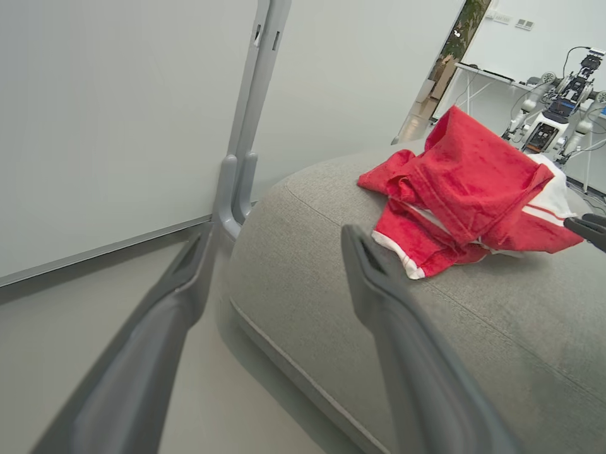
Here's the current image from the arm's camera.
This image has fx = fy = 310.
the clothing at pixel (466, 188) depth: 0.340 meters
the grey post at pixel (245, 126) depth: 0.662 meters
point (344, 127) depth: 1.016 meters
